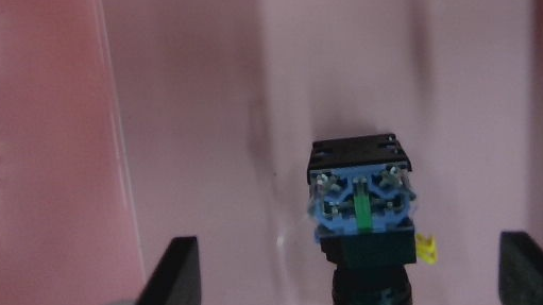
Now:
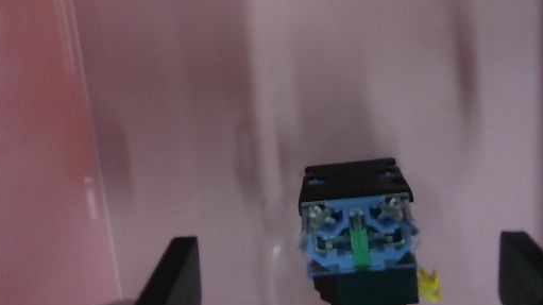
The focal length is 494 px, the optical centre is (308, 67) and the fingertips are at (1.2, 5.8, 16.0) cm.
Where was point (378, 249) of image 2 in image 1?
[379, 213]
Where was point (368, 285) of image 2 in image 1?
[370, 246]
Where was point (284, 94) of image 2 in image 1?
[293, 76]
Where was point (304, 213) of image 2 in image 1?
[312, 180]
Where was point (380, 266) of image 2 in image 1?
[381, 228]
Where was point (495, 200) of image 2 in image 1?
[488, 172]
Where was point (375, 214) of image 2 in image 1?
[377, 181]
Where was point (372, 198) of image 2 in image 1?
[374, 166]
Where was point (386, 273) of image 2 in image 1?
[386, 235]
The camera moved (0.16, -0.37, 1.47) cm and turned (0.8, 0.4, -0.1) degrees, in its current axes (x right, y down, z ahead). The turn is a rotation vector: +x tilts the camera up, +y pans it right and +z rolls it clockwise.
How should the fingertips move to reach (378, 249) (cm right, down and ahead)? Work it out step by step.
Match in image 1: (379, 213)
Lens distortion: small
Without the rotation = (379, 213) rotated by (-0.8, -0.4, 0.1) degrees = (376, 221)
Disparity in y = 221 - 249 = -28 px
Pixels from centre = 221 - 67 = 154 px
Depth = (focal length * move down - pixels from centre * move ahead) / disparity = (494 * (-0.37) - 154 * 1.47) / (-28) = (-182.78 - 226.38) / (-28) = -409.16 / (-28) = 14.6 cm
Right of the camera = (x - centre x) * depth / focal length = (378 - 308) * 14.6 / 494 = 2.1 cm
Down from the camera = (y - centre y) * depth / focal length = (249 - 67) * 14.6 / 494 = 5.4 cm
Offset = (right, down, depth) - fingertips = (2.1, 5.4, 14.6) - (1.2, 5.8, 16.0) = (0.9, -0.4, -1.4) cm
If I closed now, would that point be between the fingertips? yes
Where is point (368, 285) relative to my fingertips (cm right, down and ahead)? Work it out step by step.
Match in image 1: (370, 246)
Lens distortion: small
Without the rotation = (370, 246) rotated by (-0.8, -0.4, 0.1) degrees = (366, 254)
Disparity in y = 254 - 285 = -31 px
Pixels from centre = 254 - 67 = 187 px
Depth = (focal length * move down - pixels from centre * move ahead) / disparity = (494 * (-0.37) - 187 * 1.47) / (-31) = (-182.78 - 274.89) / (-31) = -457.67 / (-31) = 14.8 cm
Right of the camera = (x - centre x) * depth / focal length = (368 - 308) * 14.8 / 494 = 1.8 cm
Down from the camera = (y - centre y) * depth / focal length = (285 - 67) * 14.8 / 494 = 6.5 cm
Offset = (right, down, depth) - fingertips = (1.8, 6.5, 14.8) - (1.2, 5.8, 16.0) = (0.6, 0.7, -1.2) cm
If I closed now, would that point be between the fingertips? yes
